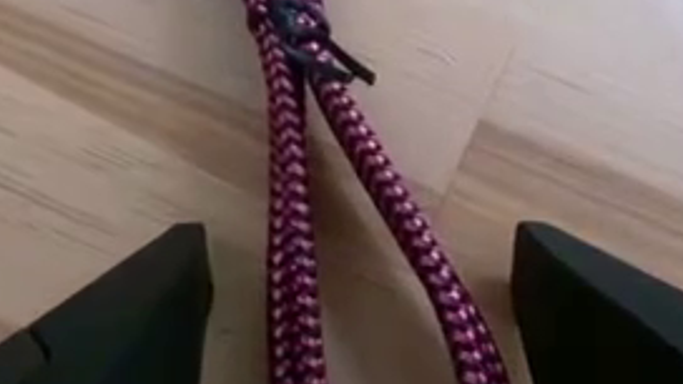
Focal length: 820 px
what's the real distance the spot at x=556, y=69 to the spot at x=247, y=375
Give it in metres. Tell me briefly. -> ~0.054 m
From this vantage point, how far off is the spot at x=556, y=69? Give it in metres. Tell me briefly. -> Approximately 0.107 m.
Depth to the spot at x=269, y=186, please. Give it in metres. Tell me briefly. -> Somewhere near 0.094 m.
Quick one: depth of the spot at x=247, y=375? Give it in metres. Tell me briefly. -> I'd estimate 0.093 m.
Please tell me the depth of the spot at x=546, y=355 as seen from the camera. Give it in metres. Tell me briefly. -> The spot at x=546, y=355 sits about 0.094 m away.
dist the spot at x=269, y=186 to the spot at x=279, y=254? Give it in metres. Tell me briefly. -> Somewhere around 0.008 m.
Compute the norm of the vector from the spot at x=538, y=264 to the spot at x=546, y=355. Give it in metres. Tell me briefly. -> About 0.010 m apart.
